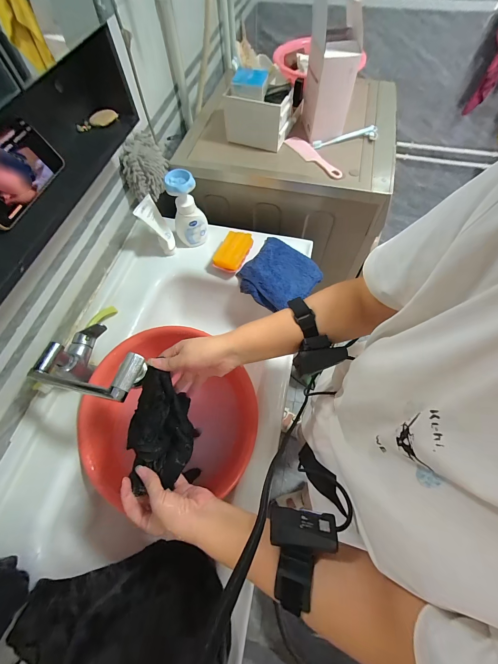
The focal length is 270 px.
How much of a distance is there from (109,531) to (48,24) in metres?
1.169

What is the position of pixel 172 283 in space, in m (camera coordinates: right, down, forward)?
(-0.212, -0.135, 0.750)

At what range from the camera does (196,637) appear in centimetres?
39.1

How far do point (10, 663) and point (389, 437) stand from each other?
648 millimetres

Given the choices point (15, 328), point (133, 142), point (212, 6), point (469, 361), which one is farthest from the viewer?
point (212, 6)

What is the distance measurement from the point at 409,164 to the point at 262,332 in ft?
6.999

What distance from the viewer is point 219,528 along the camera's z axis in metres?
0.319

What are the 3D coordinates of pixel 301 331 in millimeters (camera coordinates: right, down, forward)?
(74, -1, 380)

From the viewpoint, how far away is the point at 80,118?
1.665 feet

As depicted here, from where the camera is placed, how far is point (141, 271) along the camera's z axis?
75.8 cm

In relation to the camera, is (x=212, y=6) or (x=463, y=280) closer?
(x=463, y=280)

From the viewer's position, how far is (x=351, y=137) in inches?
30.50

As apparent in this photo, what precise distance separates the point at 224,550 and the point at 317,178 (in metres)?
0.797

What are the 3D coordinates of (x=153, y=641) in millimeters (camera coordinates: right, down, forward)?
(-137, 444, 387)

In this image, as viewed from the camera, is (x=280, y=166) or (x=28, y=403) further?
(x=280, y=166)

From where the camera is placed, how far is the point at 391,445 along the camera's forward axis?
27.5 centimetres

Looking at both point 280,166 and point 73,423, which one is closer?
point 73,423

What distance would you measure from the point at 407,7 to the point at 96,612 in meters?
2.204

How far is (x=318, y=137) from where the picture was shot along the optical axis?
2.471 ft

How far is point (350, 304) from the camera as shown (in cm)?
37.4

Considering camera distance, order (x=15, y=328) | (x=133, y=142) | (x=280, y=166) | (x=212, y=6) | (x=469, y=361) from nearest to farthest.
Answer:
(x=469, y=361) → (x=15, y=328) → (x=133, y=142) → (x=280, y=166) → (x=212, y=6)

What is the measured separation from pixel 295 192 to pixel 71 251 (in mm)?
571

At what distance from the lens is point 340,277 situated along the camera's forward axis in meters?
0.849
